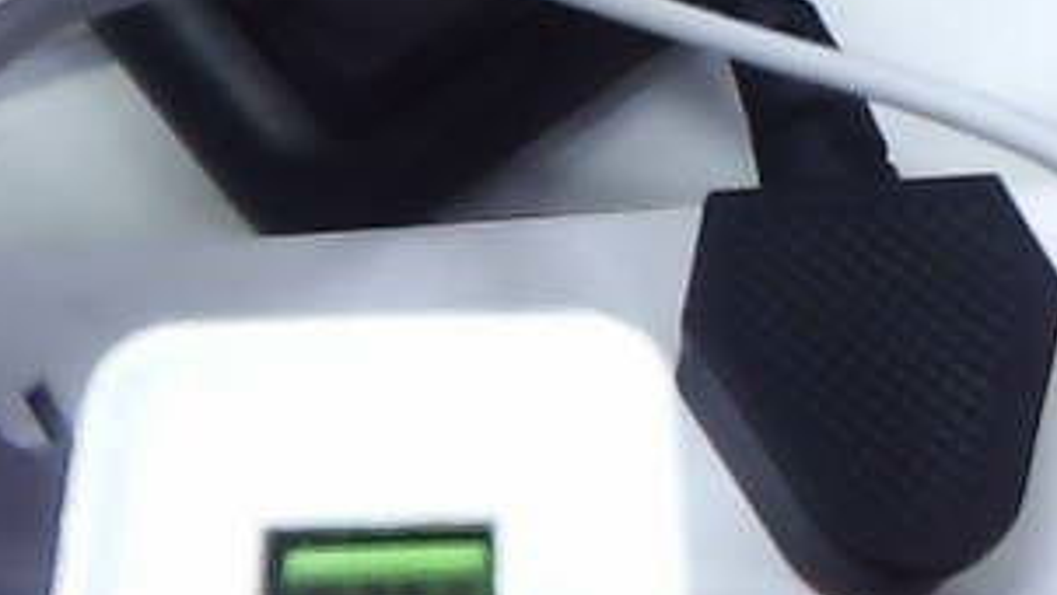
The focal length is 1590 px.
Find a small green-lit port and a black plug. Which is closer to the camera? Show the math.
Small green-lit port: at (372, 572), depth ≈ 8.2 cm
Black plug: at (873, 369), depth ≈ 13.9 cm
Comparison: 8.2 < 13.9
Answer: small green-lit port
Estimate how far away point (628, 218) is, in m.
0.164
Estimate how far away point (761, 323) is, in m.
0.141
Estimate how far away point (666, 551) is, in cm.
8.3
